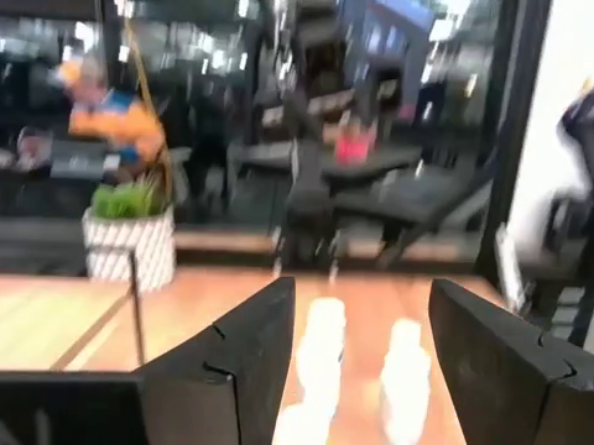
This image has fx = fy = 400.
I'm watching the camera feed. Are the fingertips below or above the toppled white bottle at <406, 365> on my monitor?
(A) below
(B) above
(B)

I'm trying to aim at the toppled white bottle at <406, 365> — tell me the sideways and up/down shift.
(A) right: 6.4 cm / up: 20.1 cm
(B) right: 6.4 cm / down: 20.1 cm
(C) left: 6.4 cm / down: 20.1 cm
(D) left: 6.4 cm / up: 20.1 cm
(B)

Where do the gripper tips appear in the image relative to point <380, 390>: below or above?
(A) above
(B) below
(A)

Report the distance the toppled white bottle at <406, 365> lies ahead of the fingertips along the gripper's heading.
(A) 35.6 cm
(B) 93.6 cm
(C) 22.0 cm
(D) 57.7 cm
(C)

